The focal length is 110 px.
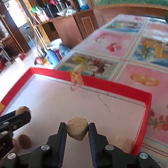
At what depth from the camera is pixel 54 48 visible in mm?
1611

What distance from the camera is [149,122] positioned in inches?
4.97

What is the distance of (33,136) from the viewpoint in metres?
0.150

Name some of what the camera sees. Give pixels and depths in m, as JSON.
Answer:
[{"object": "fruit-printed plastic cloth", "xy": [143, 60], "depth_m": 0.213}]

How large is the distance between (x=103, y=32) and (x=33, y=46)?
360.5cm

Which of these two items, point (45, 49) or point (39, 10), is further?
point (45, 49)

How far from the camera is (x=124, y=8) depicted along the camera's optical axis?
928 millimetres

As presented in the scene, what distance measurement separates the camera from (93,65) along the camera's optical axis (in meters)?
0.243

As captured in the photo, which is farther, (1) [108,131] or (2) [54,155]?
(1) [108,131]

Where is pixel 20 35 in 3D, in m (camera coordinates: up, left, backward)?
(1.543, 1.871, -2.814)

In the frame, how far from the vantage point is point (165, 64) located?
0.186 m

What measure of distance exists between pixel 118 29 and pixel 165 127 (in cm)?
34.3

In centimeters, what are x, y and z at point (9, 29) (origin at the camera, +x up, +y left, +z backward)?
(168.6, 210.4, -249.7)

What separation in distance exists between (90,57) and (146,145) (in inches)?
8.49

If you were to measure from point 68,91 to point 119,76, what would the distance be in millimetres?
98

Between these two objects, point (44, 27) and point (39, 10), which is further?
point (44, 27)

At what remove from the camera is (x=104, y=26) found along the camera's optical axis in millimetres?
391

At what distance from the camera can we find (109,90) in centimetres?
16.6
